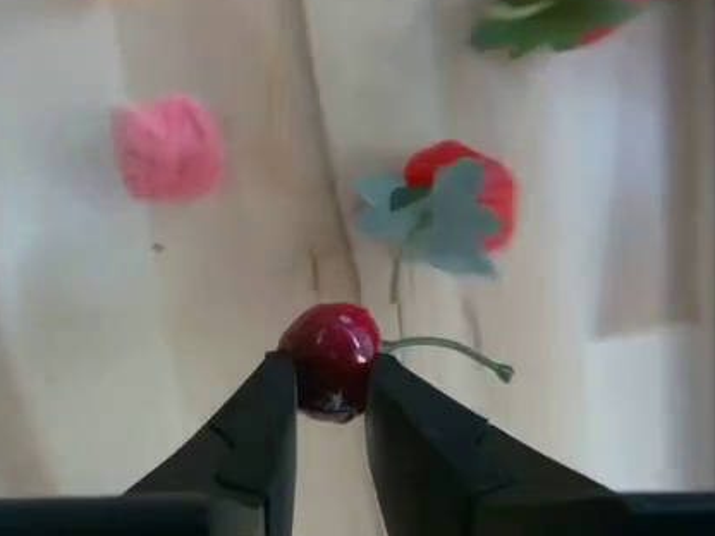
Tell me: the small dark red cherry or the pink berry, which is nearer the camera?
Options: the pink berry | the small dark red cherry
the small dark red cherry
What depth does the camera see the strawberry at?
Options: 0.145 m | 0.292 m
0.145 m
Across, is the pink berry bigger than 0.05 m?
Options: No | Yes
No
